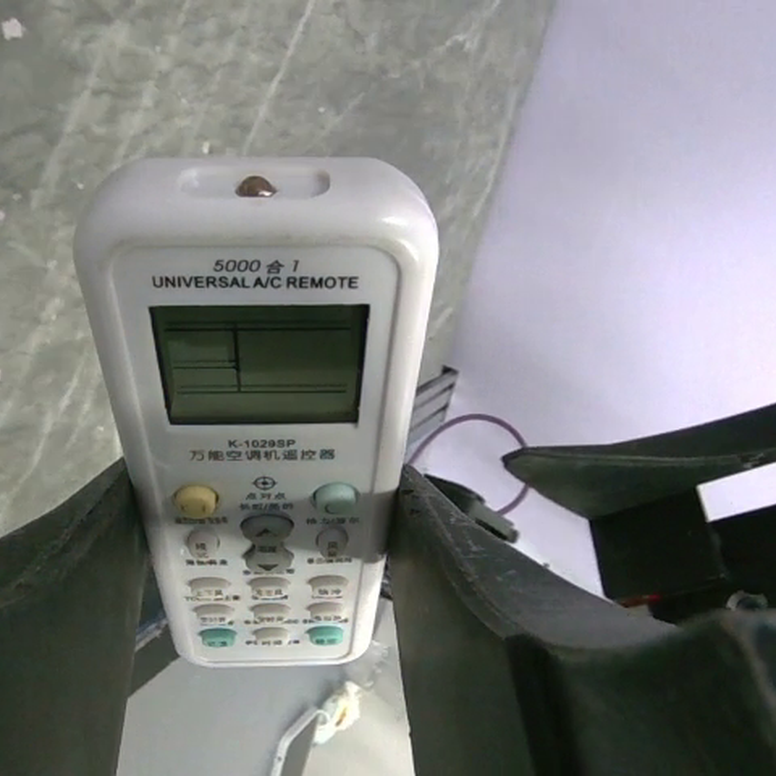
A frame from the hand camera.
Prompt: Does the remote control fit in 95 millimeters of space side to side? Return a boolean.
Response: true

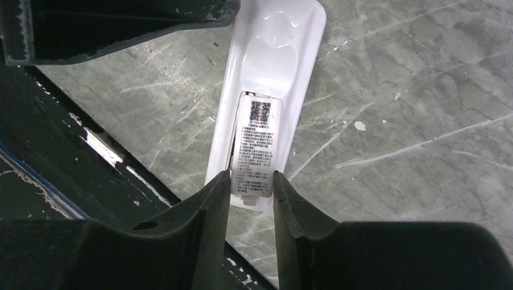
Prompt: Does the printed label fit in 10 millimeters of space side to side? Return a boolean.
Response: false

